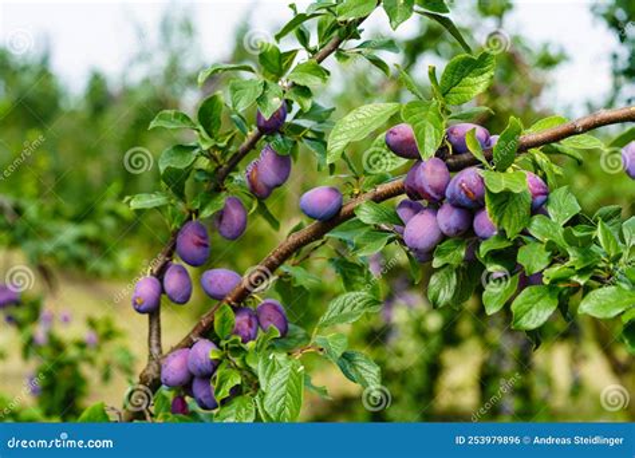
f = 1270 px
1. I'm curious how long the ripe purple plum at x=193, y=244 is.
4.4 centimeters.
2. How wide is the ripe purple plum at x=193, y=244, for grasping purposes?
3.1 centimeters.
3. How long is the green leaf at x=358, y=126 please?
7.3 centimeters.
